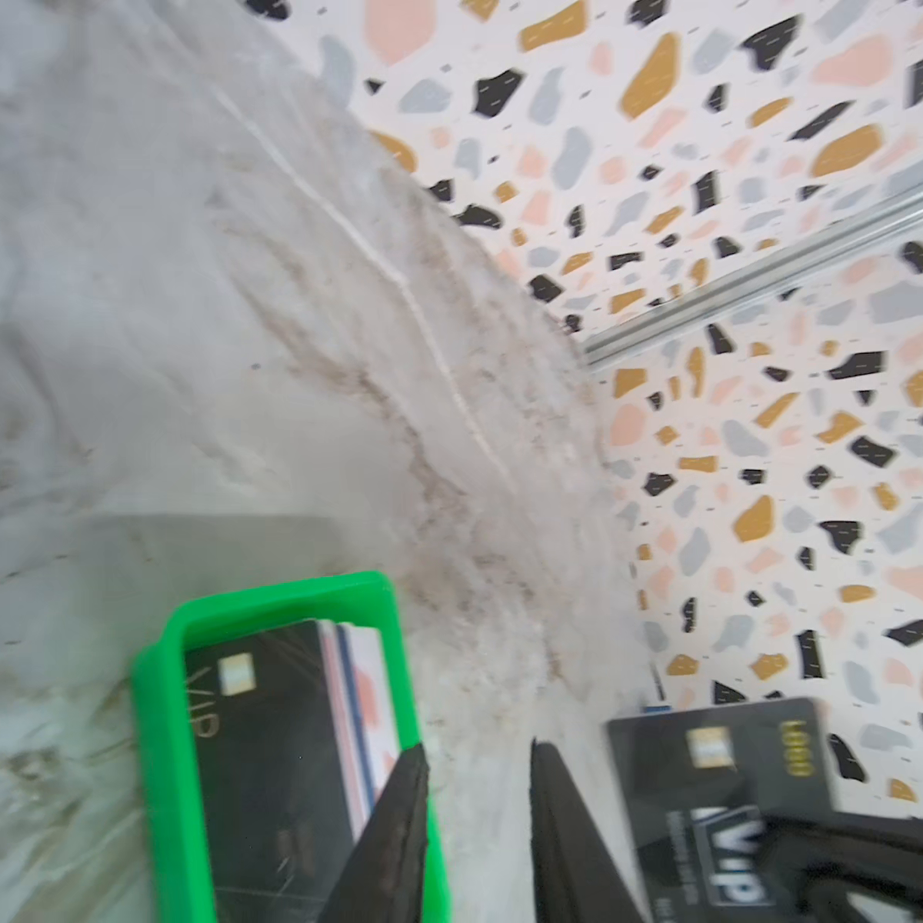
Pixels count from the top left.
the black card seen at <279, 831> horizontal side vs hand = left
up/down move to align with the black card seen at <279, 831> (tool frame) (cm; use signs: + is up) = -8
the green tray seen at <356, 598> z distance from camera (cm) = 21
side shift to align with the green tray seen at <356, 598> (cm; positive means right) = -5
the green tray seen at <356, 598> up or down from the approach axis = down
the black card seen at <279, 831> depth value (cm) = 16
